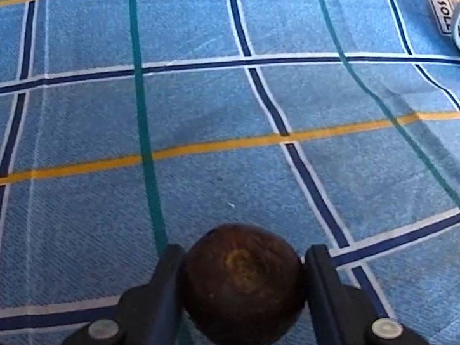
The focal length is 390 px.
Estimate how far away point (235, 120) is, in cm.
22.4
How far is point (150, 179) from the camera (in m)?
0.18
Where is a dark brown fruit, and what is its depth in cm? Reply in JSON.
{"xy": [243, 287], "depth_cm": 10.1}
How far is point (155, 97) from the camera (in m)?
0.23
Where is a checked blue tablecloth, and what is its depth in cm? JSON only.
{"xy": [66, 118], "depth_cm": 20.9}
